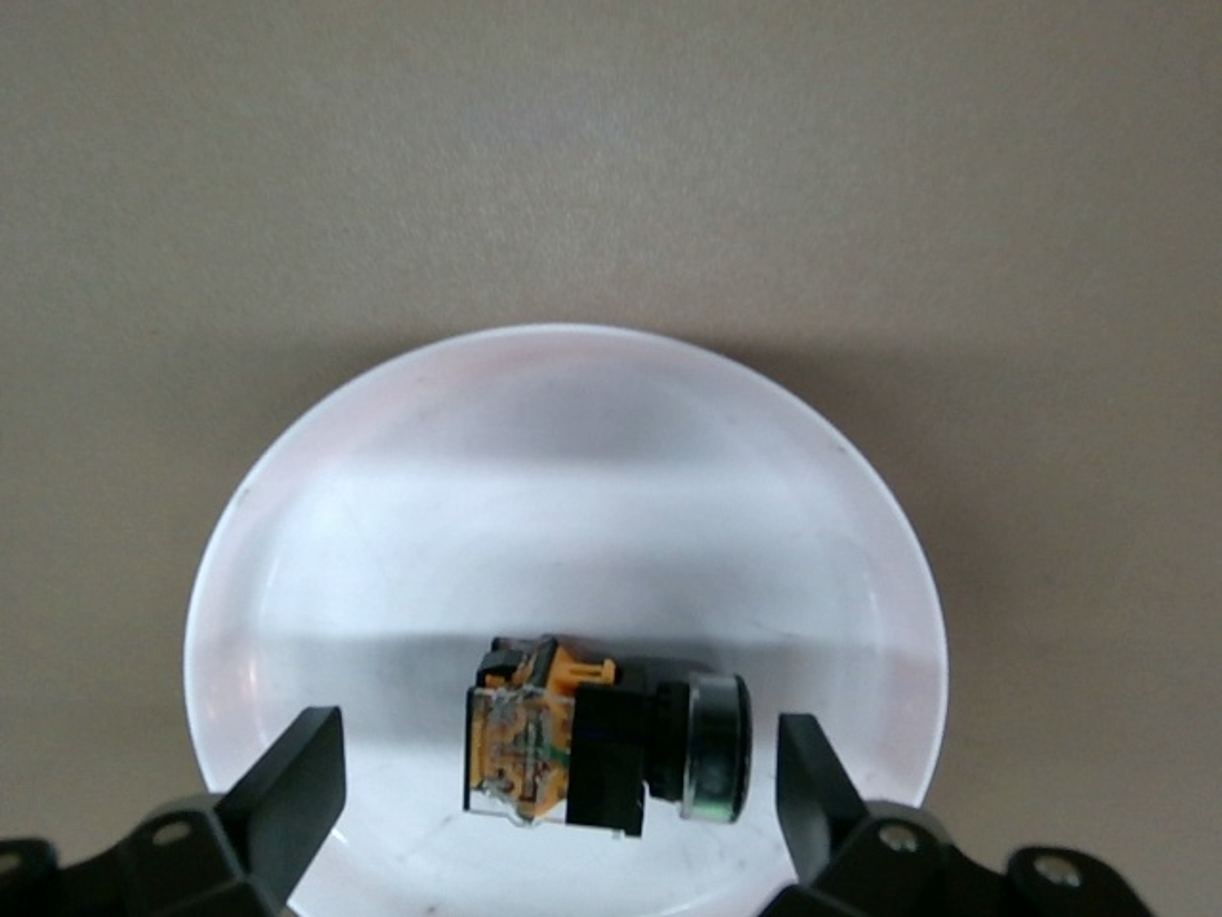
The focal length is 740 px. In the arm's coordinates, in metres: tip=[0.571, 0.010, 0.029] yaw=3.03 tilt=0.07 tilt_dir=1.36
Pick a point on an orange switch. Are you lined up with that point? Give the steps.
Orange switch: pixel (556, 757)
Where the gripper would land: (568, 713)
Error right in the picture: about -0.003 m
Error up in the picture: about -0.010 m
Picture right, in the arm's axes = (cos(yaw), sin(yaw)) = (cos(3.03), sin(3.03)) = (-0.994, 0.111)
Picture up, in the arm's axes = (-sin(yaw), cos(yaw)) = (-0.111, -0.994)
Move = error right * picture right + error up * picture up = -0.003 * (-0.994, 0.111) + (-0.010) * (-0.111, -0.994) = (0.004, 0.010) m
Goal = tip + move = (0.571, 0.010) + (0.004, 0.010) = (0.575, 0.020) m
Length of the move = sqrt(0.004^2 + 0.010^2) = 0.011 m
Lined up (within 0.02 m)? 0.011 < 0.02, so yes
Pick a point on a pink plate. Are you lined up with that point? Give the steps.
Pink plate: pixel (380, 495)
Where the gripper would land: (568, 713)
Error right in the picture: about -0.047 m
Error up in the picture: about 0.047 m
Picture right, in the arm's axes = (cos(yaw), sin(yaw)) = (cos(3.03), sin(3.03)) = (-0.994, 0.111)
Picture up, in the arm's axes = (-sin(yaw), cos(yaw)) = (-0.111, -0.994)
Move = error right * picture right + error up * picture up = -0.047 * (-0.994, 0.111) + 0.047 * (-0.111, -0.994) = (0.042, -0.052) m
Goal = tip + move = (0.571, 0.010) + (0.042, -0.052) = (0.613, -0.042) m
Length of the move = sqrt(0.042^2 + (-0.052)^2) = 0.067 m
Lined up (within 0.02 m)? 0.067 >= 0.02, so no
